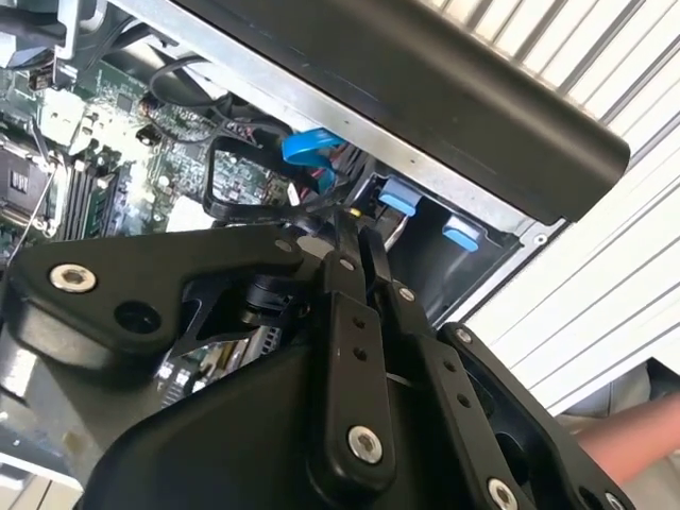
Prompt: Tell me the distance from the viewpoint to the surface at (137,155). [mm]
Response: about 342 mm

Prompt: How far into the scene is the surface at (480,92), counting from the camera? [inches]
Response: about 5.6 in

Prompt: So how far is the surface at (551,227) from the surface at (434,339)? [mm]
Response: about 91 mm

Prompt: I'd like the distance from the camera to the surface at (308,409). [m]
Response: about 0.075 m

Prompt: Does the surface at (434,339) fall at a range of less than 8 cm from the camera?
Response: no

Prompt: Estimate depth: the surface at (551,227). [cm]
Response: about 16.5 cm

